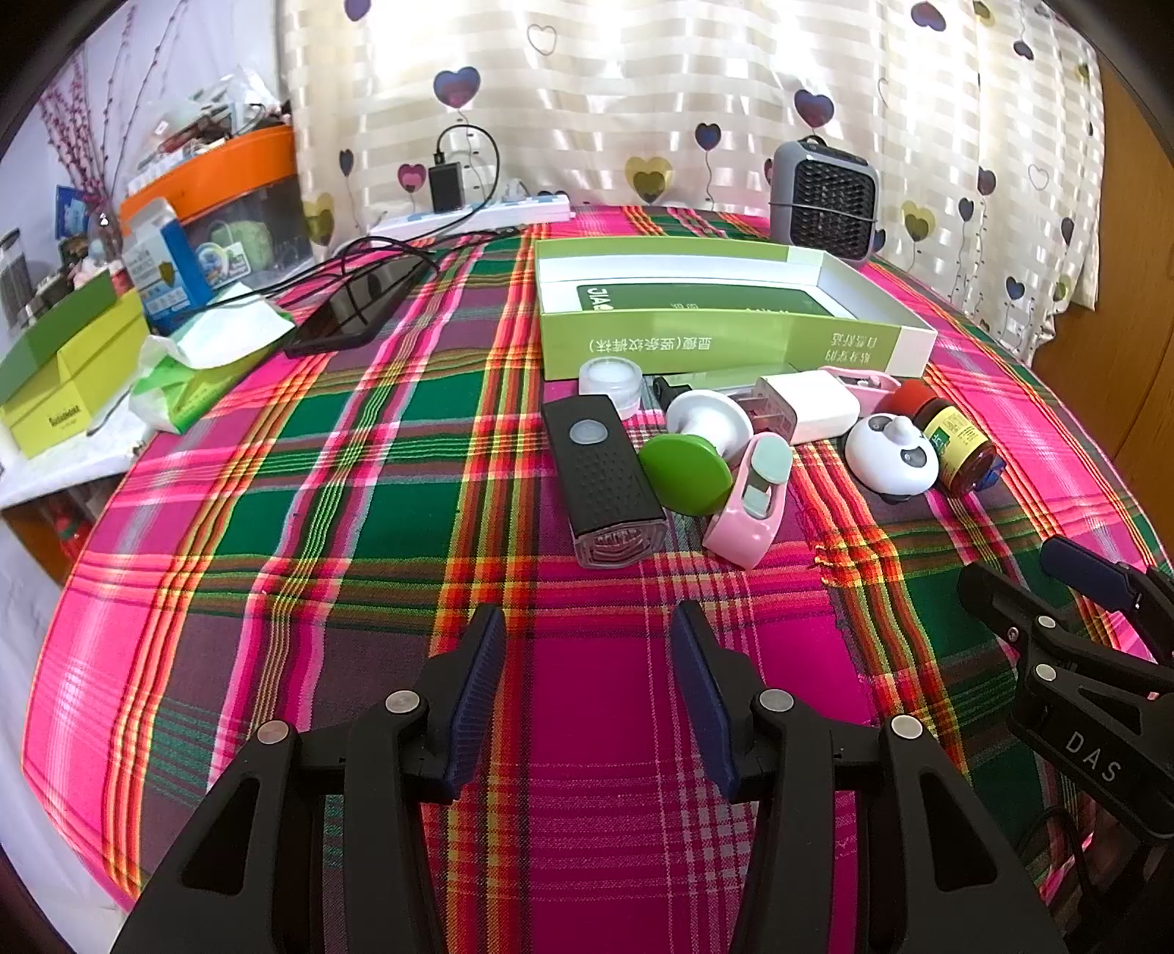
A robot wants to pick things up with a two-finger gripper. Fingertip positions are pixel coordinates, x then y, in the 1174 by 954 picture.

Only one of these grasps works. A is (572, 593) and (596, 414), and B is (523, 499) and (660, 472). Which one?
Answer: A

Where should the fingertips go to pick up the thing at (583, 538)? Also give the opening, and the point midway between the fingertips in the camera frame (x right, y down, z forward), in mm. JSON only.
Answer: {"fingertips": [[537, 426], [588, 584]], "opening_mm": 77, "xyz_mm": [-9, -2, 155]}

